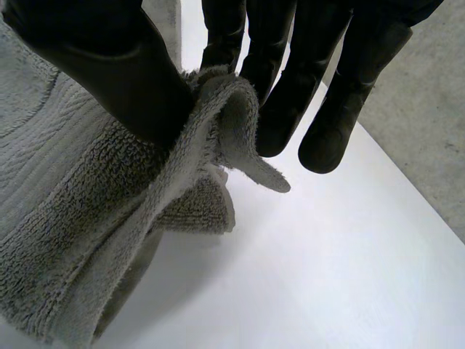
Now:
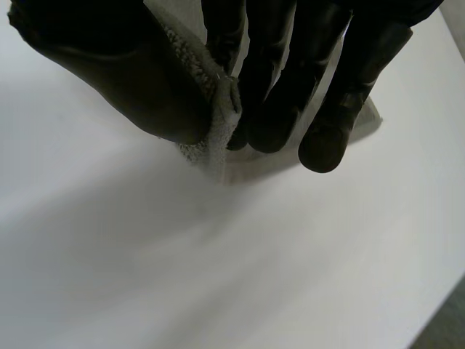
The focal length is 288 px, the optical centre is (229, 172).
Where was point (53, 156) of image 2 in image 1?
out of view
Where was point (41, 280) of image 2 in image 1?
out of view
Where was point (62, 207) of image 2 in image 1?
out of view
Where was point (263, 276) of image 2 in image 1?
out of view
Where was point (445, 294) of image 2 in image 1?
out of view
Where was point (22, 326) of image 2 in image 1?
out of view
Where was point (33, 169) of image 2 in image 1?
out of view
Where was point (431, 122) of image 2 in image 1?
[394, 217]
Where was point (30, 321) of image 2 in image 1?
out of view
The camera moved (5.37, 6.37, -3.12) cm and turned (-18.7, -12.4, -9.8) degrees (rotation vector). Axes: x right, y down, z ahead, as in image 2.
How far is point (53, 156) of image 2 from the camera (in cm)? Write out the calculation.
In image 1: out of view, so can't triangulate
Estimated depth: about 20.0 cm
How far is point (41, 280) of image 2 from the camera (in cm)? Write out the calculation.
In image 1: out of view, so can't triangulate
Estimated depth: about 18.8 cm
